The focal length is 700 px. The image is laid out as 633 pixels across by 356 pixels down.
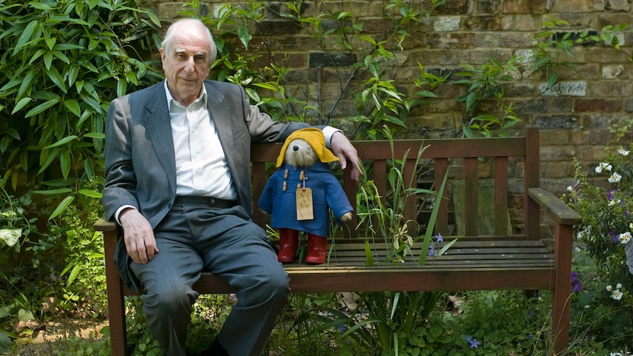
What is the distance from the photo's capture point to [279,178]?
335 centimetres

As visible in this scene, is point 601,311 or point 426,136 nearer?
point 601,311

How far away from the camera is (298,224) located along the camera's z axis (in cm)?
328

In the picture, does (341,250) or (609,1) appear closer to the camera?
(341,250)

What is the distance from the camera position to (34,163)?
4.48 m

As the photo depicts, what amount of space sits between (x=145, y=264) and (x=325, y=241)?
2.80 ft

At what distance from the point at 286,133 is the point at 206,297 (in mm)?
1160

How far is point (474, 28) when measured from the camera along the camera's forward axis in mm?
4551

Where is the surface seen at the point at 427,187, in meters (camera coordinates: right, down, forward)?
(0.75, 0.06, 4.69)

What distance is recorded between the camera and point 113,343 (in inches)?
126

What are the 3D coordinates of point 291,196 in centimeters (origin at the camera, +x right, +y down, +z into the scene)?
(-12, 9, 330)

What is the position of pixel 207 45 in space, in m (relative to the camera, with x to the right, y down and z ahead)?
(-0.51, -0.62, 3.29)

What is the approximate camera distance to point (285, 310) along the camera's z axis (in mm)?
3748

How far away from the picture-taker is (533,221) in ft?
12.0

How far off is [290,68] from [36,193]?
1.81 m

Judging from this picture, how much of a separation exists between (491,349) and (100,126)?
2560 millimetres

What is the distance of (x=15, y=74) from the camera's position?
13.8ft

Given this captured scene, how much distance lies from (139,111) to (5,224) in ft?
5.11

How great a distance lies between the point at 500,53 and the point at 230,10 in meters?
1.77

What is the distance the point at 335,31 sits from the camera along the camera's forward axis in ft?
14.8

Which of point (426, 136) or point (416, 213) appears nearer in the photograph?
point (416, 213)
